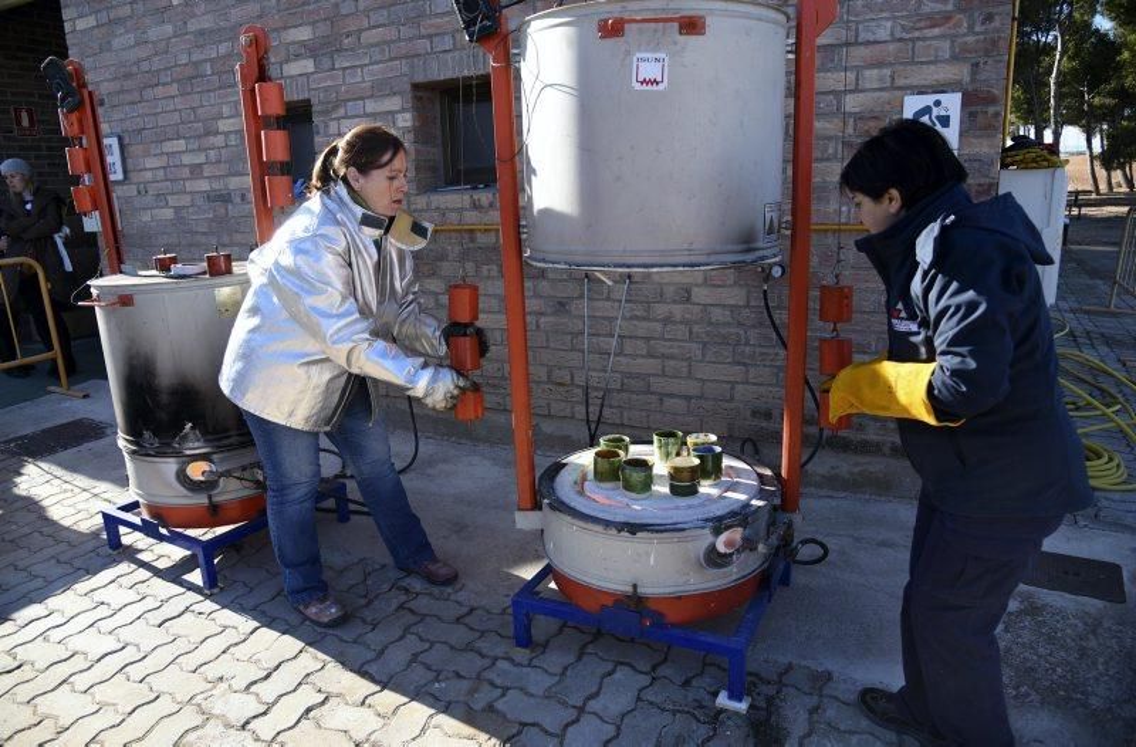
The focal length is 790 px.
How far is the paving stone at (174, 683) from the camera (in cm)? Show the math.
Endpoints: (152, 674), (206, 693)
True size ≈ 20.3 cm
Size in pixels = √((206 - 152)² + (693 - 674)²) = 57 px
Distance from the camera = focal length · true size / size in pixels = 790 · 20.3 / 57 = 281.4 cm
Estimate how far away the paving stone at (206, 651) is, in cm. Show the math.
Endpoints: (176, 639), (243, 639)
True size ≈ 25.5 cm
Size in pixels = 243 - 176 = 67 px
Distance from the camera = focal length · true size / size in pixels = 790 · 25.5 / 67 = 300.7 cm
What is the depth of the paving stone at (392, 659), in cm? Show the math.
Endpoints: (412, 635), (382, 682)
True size ≈ 20.5 cm
Size in pixels = √((412 - 382)² + (682 - 635)²) = 56 px
Distance from the camera = focal length · true size / size in pixels = 790 · 20.5 / 56 = 289.2 cm
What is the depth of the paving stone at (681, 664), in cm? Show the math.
Endpoints: (649, 646), (705, 675)
True size ≈ 22.1 cm
Size in pixels = √((705 - 649)² + (675 - 646)²) = 63 px
Distance from the camera = focal length · true size / size in pixels = 790 · 22.1 / 63 = 277.1 cm
